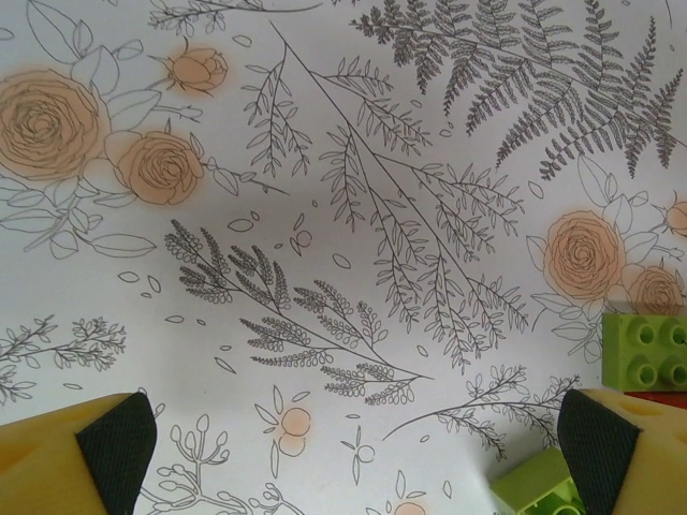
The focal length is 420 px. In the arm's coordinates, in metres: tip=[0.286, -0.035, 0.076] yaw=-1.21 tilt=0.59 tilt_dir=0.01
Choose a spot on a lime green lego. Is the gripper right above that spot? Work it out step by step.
Lime green lego: pixel (645, 348)
Going straight down, the gripper lands at: (316, 366)
Offset right in the picture ≈ 0.136 m
Offset up in the picture ≈ 0.003 m
Picture right, in the arm's axes = (cos(yaw), sin(yaw)) = (cos(-1.21), sin(-1.21)) = (0.353, -0.936)
Picture up, in the arm's axes = (-sin(yaw), cos(yaw)) = (0.936, 0.353)
Move = offset right · picture right + offset up · picture up = 0.136 · (0.353, -0.936) + 0.003 · (0.936, 0.353) = (0.051, -0.126) m
New position = tip + move = (0.286, -0.035) + (0.051, -0.126) = (0.337, -0.161) m
Length of the move = √(0.051² + (-0.126)²) = 0.136 m
Lined up (within 0.02 m)? 0.136 ≥ 0.02, so no
